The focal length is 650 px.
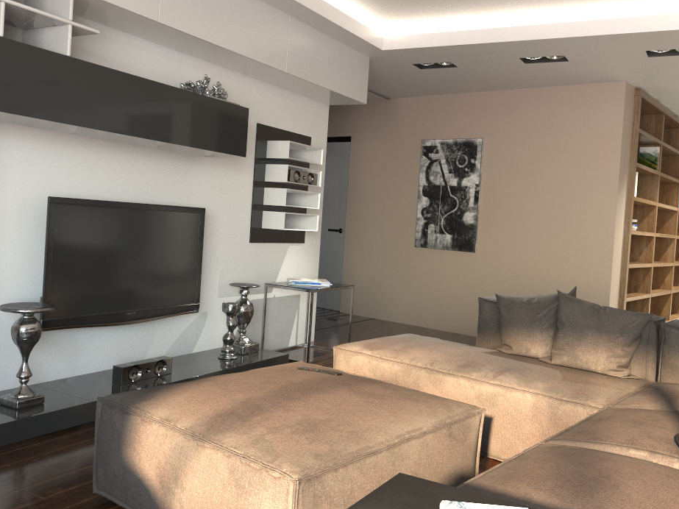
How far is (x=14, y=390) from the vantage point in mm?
3243

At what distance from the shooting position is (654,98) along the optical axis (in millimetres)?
6051

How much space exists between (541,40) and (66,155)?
3.26 metres

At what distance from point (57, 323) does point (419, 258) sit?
4.17 metres

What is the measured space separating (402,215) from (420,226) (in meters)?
0.29

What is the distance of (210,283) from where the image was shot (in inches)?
184

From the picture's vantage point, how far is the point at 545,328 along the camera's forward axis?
3378mm

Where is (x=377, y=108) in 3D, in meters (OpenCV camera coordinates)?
(0.44, -1.67, 7.37)

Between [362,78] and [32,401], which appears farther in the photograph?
[362,78]

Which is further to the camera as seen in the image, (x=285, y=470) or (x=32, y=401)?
(x=32, y=401)

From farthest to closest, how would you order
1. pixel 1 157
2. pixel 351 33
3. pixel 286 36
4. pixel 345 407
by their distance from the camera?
pixel 351 33, pixel 286 36, pixel 1 157, pixel 345 407

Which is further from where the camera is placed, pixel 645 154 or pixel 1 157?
pixel 645 154

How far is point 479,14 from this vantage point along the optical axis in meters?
4.69

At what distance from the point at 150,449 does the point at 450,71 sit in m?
4.51

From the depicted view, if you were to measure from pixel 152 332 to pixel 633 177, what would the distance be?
4329mm

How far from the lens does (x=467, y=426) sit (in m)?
2.46

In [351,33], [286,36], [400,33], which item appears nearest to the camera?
[286,36]

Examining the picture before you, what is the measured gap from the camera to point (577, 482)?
5.49 ft

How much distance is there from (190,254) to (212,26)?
1427 millimetres

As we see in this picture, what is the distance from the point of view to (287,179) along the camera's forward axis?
494 cm

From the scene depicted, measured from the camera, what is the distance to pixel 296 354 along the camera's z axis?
5.23 meters

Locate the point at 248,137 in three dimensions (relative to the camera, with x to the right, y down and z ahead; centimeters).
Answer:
(-67, -87, 487)

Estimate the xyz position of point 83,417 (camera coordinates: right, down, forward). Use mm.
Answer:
(-1242, 794, 3309)
